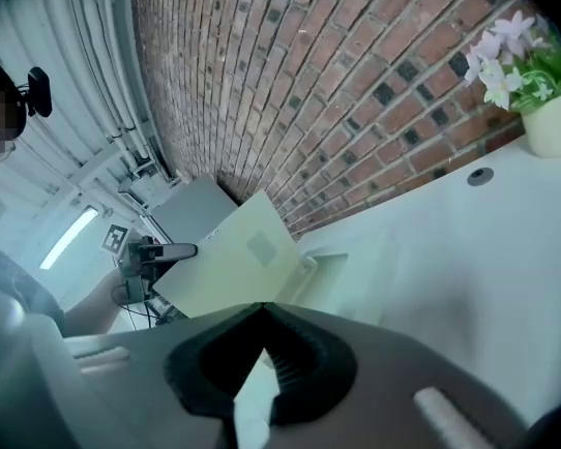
> From where the camera sits, does the tilted lid at (237, 256) lie nearer than pixel (182, 268)?
(A) Yes
(B) No
B
> Which of pixel (198, 189) and pixel (259, 249) is the camera farther from?
(A) pixel (198, 189)
(B) pixel (259, 249)
A
> farther from camera: pixel (346, 116) than pixel (381, 191)?
(A) Yes
(B) No
B
> farther from camera: pixel (252, 190) or pixel (205, 253)?
(A) pixel (252, 190)
(B) pixel (205, 253)
A
> Measure the straight-line distance from pixel (205, 253) to the tilted lid at (237, 256).
(A) 69 millimeters
(B) 27 millimeters
(C) 110 millimeters
(D) 43 millimeters
A
> How far is pixel (259, 249) from pixel (252, 190)?
(A) 661 millimeters
(B) 467 millimeters
A
> For the log: distance between pixel (346, 116) and pixel (381, 191)?
(A) 511 millimeters
(B) 246 millimeters
B
